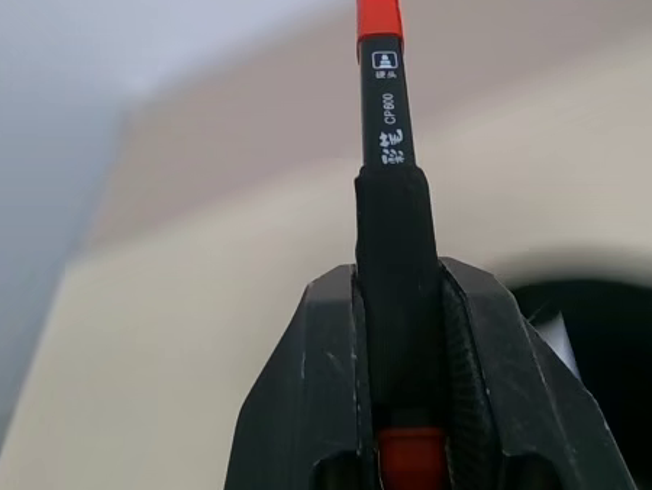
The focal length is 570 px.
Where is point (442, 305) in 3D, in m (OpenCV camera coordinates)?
(0.018, 0.009, 0.086)

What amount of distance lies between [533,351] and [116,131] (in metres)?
0.55

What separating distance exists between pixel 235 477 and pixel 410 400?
0.092 feet

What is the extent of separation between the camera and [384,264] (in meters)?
0.09

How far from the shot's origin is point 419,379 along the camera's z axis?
8.0 cm

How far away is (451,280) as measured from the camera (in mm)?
87

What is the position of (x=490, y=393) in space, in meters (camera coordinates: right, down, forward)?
(0.018, 0.016, 0.063)

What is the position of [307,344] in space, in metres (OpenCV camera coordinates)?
(-0.002, 0.013, 0.073)

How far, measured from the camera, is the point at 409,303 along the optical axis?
85mm

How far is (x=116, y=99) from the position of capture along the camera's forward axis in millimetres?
531

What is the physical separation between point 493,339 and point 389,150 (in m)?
0.05

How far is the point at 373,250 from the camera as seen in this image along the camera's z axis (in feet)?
0.30

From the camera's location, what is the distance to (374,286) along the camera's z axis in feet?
0.29

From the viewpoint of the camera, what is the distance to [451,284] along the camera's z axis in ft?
0.28

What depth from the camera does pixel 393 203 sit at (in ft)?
0.32

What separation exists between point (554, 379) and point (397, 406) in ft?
0.07
